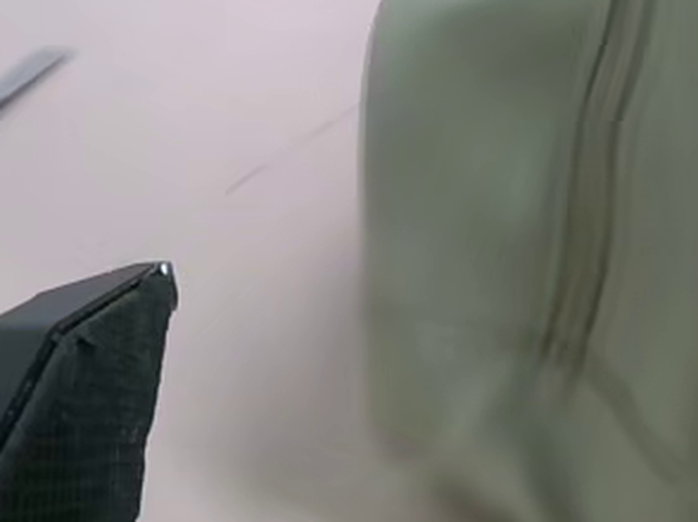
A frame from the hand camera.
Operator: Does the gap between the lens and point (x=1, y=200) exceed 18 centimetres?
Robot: yes
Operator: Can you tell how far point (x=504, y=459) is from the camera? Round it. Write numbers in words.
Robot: nineteen centimetres
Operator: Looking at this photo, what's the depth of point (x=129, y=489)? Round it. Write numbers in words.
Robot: nine centimetres
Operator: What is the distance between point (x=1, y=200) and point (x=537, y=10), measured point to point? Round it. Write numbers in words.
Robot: twenty-five centimetres
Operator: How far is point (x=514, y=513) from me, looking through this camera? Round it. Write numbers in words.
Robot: twenty centimetres
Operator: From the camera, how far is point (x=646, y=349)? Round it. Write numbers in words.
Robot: sixteen centimetres
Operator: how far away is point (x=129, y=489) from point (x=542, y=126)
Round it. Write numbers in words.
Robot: ten centimetres
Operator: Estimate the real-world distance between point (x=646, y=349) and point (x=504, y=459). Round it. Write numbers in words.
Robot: four centimetres
